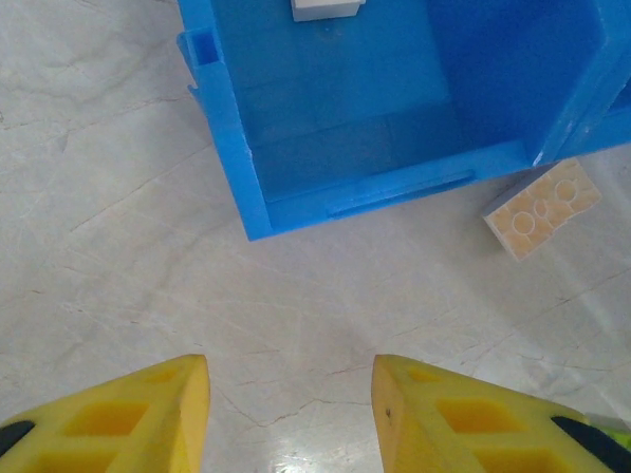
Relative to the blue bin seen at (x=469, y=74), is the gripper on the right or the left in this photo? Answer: left
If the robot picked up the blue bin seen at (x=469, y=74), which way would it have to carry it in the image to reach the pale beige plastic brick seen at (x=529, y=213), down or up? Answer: down
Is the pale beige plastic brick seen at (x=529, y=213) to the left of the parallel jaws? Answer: no
